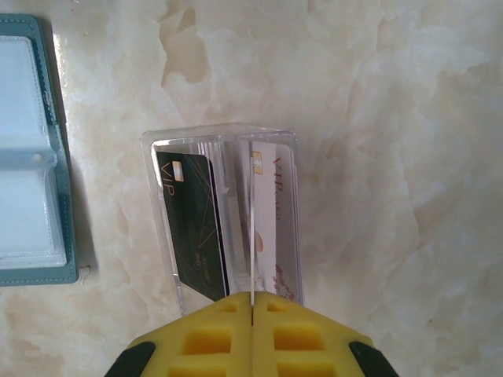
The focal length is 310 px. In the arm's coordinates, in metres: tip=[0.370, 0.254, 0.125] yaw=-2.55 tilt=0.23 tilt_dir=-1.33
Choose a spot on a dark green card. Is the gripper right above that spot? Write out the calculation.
Dark green card: at (192, 220)
Spot straight below the gripper: (238, 204)
Gap right in the picture: about -0.026 m
Gap up in the picture: about 0.003 m
Picture right, in the arm's axes = (cos(yaw), sin(yaw)) = (cos(-2.55), sin(-2.55)) = (-0.830, -0.558)
Picture up, in the arm's axes = (-sin(yaw), cos(yaw)) = (0.558, -0.830)
Move = gap right * picture right + gap up * picture up = -0.026 * (-0.830, -0.558) + 0.003 * (0.558, -0.830) = (0.023, 0.012) m
New position = tip + move = (0.370, 0.254) + (0.023, 0.012) = (0.393, 0.266) m
Distance to move = sqrt(0.023^2 + 0.012^2) = 0.026 m
Lined up (within 0.02 m)? 0.026 >= 0.02, so no
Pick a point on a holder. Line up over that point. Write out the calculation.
Holder: at (27, 204)
Spot straight below the gripper: (238, 204)
Gap right in the picture: about -0.122 m
Gap up in the picture: about 0.008 m
Picture right, in the arm's axes = (cos(yaw), sin(yaw)) = (cos(-2.55), sin(-2.55)) = (-0.830, -0.558)
Picture up, in the arm's axes = (-sin(yaw), cos(yaw)) = (0.558, -0.830)
Move = gap right * picture right + gap up * picture up = -0.122 * (-0.830, -0.558) + 0.008 * (0.558, -0.830) = (0.106, 0.061) m
New position = tip + move = (0.370, 0.254) + (0.106, 0.061) = (0.476, 0.315) m
Distance to move = sqrt(0.106^2 + 0.061^2) = 0.122 m
Already lined up (within 0.02 m)? 0.122 >= 0.02, so no
